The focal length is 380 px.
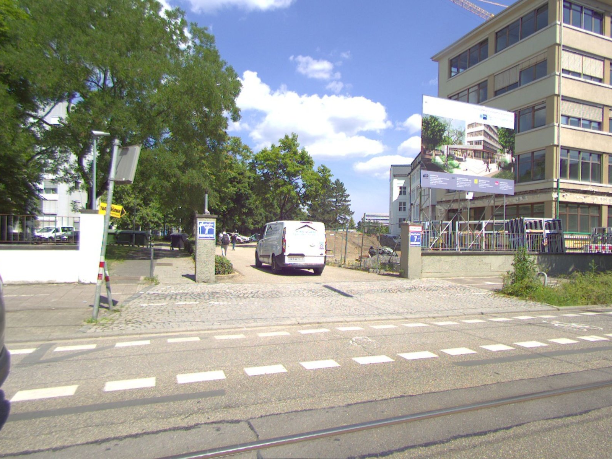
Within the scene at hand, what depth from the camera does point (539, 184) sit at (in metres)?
30.7

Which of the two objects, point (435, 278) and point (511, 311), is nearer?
point (511, 311)

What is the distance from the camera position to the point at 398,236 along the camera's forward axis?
1414 cm

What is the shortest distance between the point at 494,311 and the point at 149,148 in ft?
44.1

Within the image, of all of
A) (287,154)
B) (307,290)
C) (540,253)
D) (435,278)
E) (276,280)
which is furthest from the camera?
(287,154)

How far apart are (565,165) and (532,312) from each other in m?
36.9

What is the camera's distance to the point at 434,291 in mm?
10824

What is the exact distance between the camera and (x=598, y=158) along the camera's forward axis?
32.3 metres

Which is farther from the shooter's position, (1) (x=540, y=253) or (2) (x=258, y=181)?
(2) (x=258, y=181)

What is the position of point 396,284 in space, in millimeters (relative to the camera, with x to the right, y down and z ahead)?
(2836, 1657, 11915)

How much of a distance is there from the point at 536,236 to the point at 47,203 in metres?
63.6

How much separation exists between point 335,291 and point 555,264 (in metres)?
12.2

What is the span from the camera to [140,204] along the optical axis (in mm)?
48962

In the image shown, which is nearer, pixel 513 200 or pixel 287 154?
pixel 513 200

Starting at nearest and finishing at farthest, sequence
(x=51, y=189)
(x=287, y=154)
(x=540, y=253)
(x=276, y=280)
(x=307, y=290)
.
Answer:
(x=307, y=290) < (x=276, y=280) < (x=540, y=253) < (x=287, y=154) < (x=51, y=189)

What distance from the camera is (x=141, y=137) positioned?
1601 cm

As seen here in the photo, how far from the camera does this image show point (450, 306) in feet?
28.8

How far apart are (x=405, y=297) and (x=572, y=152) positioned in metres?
31.8

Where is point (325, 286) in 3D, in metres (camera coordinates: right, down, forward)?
(0.57, 1.60, 10.96)

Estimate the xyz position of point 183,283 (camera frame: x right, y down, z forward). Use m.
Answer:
(-3.35, 1.41, 10.22)

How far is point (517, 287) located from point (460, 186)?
221 inches

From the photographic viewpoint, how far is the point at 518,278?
1141cm

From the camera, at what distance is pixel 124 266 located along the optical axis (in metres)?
13.2
